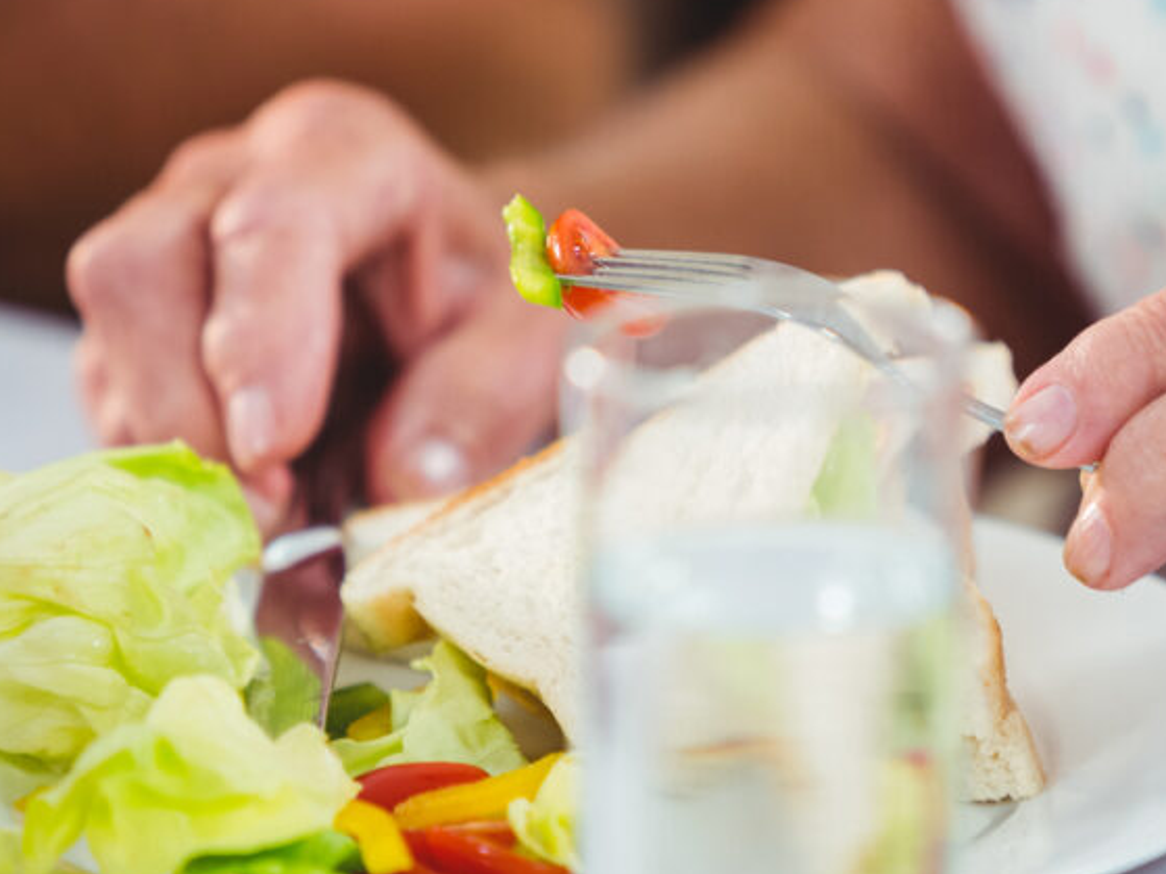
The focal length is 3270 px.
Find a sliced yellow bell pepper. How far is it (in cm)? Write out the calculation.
Pixel: (472, 797)
Edge pixels: (399, 820), (560, 758)
Size in pixels = sqrt((560 - 399)**2 + (820 - 758)**2) = 173 px
Real size ~ 2.8 cm
Depth = focal length * real size / size in pixels = 3270 * 2.8 / 173 = 52.9 cm
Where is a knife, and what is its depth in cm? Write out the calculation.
Pixel: (303, 601)
Edge pixels: (295, 532), (320, 726)
Size in pixels = sqrt((320 - 295)**2 + (726 - 532)**2) = 196 px
Real size ~ 3.7 cm
Depth = focal length * real size / size in pixels = 3270 * 3.7 / 196 = 61.7 cm
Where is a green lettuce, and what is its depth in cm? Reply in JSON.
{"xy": [46, 605], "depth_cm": 55.9}
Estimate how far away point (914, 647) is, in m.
0.422
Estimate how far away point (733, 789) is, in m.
0.423
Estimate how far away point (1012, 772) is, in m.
0.547
